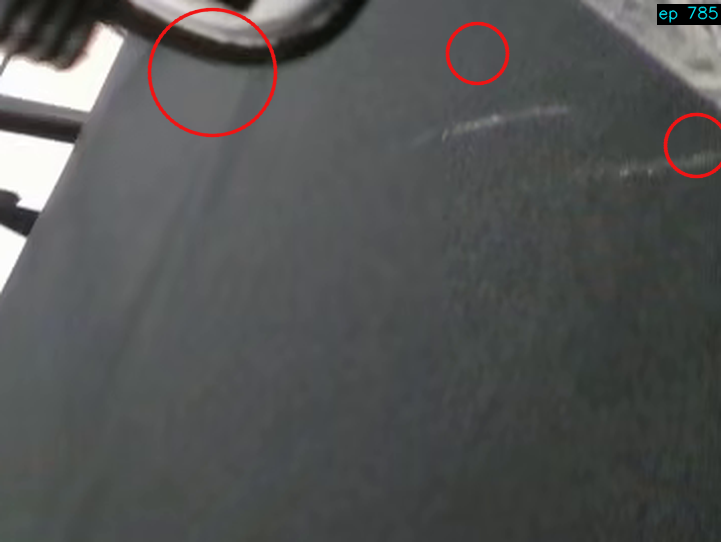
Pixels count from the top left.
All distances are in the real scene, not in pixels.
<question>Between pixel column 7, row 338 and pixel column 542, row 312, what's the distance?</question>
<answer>381 mm</answer>
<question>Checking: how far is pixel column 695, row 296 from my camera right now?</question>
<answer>144 mm</answer>
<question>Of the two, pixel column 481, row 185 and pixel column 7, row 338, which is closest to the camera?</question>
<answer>Pixel column 481, row 185</answer>
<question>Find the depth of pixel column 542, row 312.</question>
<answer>171 mm</answer>
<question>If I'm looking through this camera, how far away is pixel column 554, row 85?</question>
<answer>202 mm</answer>
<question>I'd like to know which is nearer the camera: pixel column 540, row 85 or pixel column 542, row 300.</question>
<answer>Pixel column 542, row 300</answer>
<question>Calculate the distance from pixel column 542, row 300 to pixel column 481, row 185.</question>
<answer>40 mm</answer>
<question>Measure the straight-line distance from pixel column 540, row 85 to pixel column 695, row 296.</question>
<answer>73 mm</answer>
